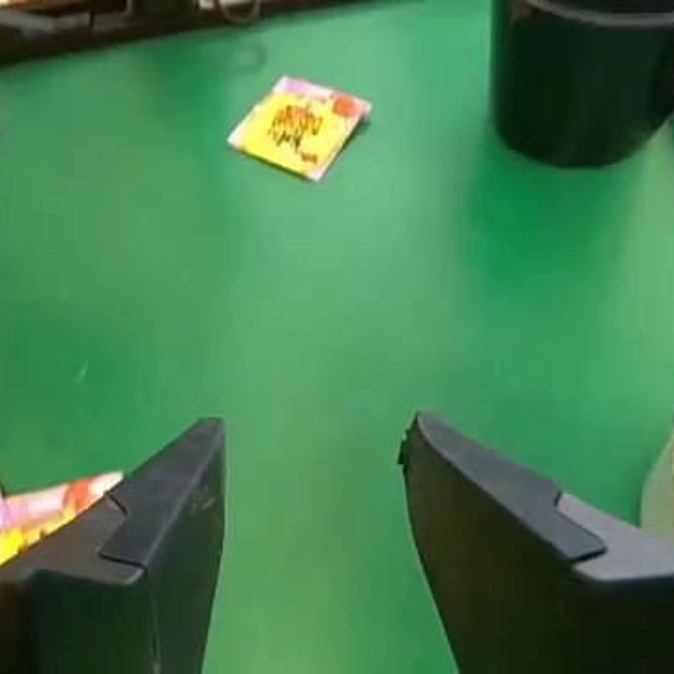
Lateral offset direction of the black bucket at [596, 58] relative to the TCP: left or right?
Right
Up or down, going by the wrist camera, to point the end effector at the black bucket at [596, 58]?
Up
The black bucket at [596, 58]: how far in front of the fingers, along the direction the hand points (cm)?
25.5 centimetres
